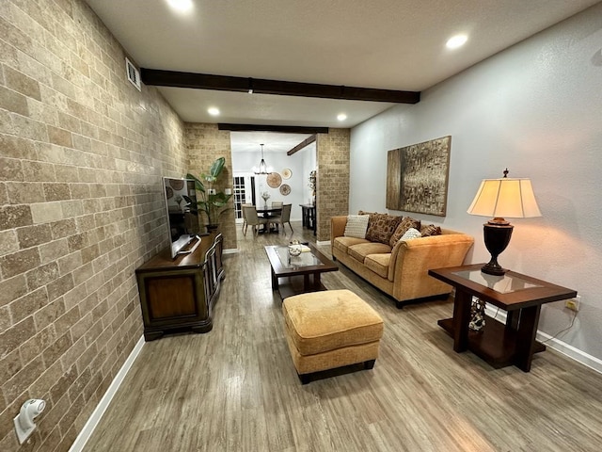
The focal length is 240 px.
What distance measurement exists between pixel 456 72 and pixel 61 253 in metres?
3.92

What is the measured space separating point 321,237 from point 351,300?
12.9 feet

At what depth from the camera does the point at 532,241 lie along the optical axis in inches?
86.3

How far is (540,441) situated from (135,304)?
9.50 feet

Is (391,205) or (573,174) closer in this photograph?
(573,174)

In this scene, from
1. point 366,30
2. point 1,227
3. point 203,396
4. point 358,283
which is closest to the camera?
point 1,227

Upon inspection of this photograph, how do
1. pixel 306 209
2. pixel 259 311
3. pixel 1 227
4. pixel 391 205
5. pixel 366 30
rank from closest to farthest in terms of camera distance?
pixel 1 227
pixel 366 30
pixel 259 311
pixel 391 205
pixel 306 209

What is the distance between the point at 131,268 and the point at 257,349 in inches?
50.5

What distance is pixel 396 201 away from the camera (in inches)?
156

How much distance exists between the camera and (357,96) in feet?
10.8

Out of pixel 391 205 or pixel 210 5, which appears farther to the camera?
pixel 391 205

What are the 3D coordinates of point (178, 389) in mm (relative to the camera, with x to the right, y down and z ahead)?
(-861, 1145, 1715)

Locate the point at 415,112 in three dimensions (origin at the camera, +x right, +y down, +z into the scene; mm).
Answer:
(1661, -1647, 3553)

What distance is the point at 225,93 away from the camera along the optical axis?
3225 mm

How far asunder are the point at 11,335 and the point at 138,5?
6.83 feet

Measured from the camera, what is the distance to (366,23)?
1911mm

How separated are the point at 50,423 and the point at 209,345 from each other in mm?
1114

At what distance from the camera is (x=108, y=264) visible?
1736 mm

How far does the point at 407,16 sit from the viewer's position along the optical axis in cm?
184

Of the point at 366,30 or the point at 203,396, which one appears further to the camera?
the point at 366,30

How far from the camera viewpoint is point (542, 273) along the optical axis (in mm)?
2141

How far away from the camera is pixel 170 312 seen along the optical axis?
230cm

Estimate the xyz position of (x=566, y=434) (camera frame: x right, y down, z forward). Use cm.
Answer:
(148, 116, 136)
